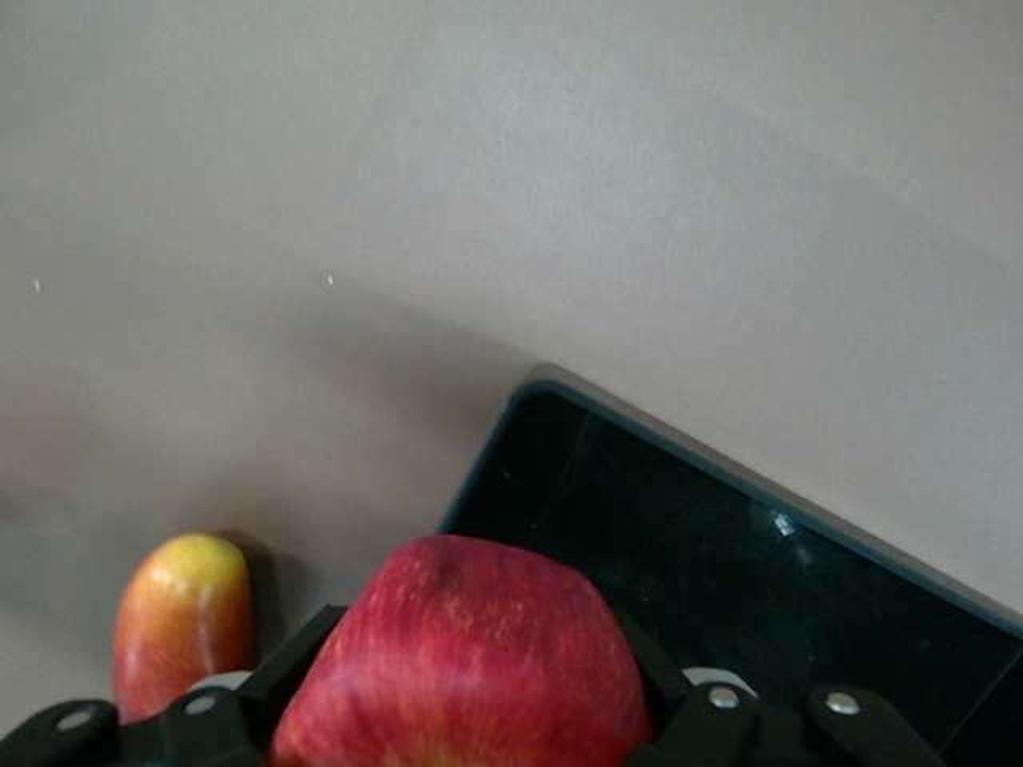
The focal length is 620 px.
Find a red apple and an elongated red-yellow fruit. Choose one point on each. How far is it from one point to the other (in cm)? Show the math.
Red apple: pixel (464, 631), depth ≈ 9.5 cm
Elongated red-yellow fruit: pixel (186, 617), depth ≈ 29.0 cm
Difference in the image plane ≈ 16.4 cm
Depth difference = 29.0 - 9.5 = 19.5 cm
Total distance = √(difference in the image plane² + depth difference²) = √(16.4² + 19.5²) = 25.5 cm
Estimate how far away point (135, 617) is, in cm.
29.2
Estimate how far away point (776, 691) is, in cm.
33.5
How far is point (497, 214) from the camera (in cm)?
28.9
